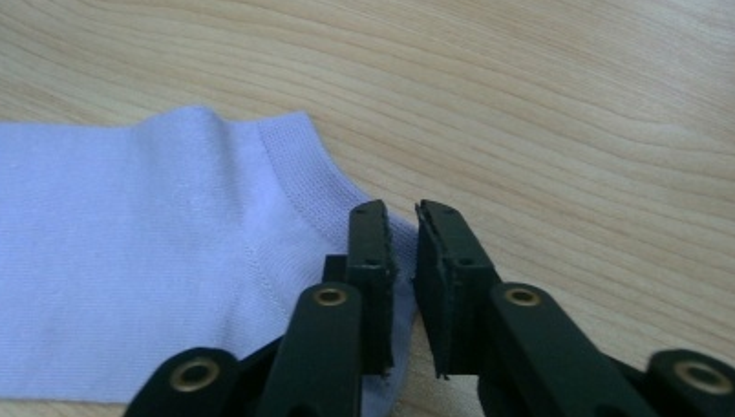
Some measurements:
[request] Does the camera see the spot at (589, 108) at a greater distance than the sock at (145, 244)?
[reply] yes
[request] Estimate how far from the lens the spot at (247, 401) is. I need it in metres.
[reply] It's 0.06 m away.
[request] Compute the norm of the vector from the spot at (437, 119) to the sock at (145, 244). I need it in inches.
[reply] That's roughly 4 in.
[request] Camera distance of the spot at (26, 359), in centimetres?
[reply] It's 10 cm away.
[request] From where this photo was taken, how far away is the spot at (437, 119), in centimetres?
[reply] Its depth is about 14 cm.
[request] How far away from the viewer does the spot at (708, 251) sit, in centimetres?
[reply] 12 cm, roughly.
